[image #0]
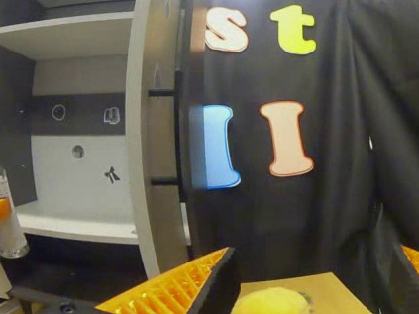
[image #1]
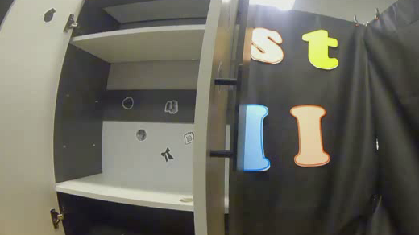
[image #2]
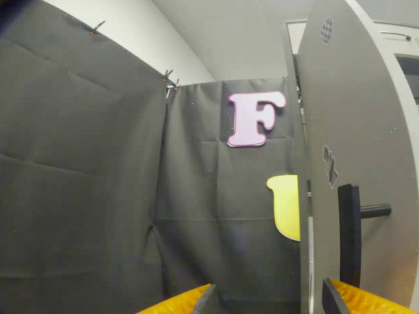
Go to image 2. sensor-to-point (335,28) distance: 0.193 meters
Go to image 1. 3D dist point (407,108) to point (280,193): 0.691 meters
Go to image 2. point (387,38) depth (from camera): 0.318 meters
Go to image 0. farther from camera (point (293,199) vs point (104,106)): point (293,199)
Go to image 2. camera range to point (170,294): 0.779 meters
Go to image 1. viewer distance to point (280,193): 1.041 meters
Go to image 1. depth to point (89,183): 0.723 meters
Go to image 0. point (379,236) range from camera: 1.024 meters
